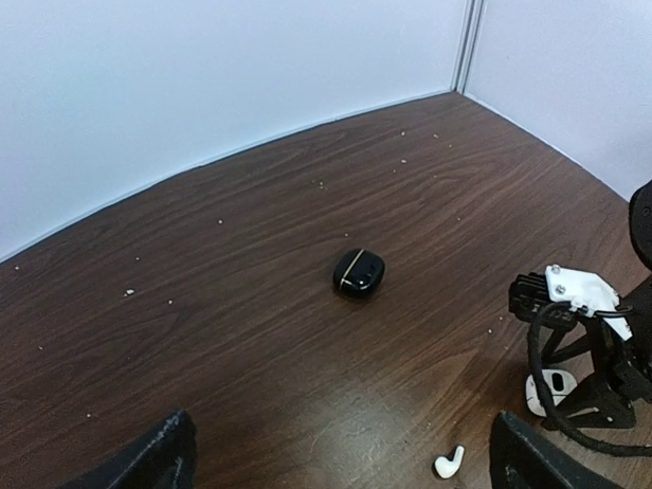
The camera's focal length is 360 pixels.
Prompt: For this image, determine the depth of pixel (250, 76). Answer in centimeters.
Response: 49.1

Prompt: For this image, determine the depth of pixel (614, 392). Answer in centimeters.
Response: 17.2

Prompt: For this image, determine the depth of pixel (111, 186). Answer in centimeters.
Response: 45.8

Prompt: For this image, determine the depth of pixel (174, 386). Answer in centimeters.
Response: 28.2

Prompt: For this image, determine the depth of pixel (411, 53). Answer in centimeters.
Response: 63.5

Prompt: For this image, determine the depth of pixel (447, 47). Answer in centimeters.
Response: 67.6

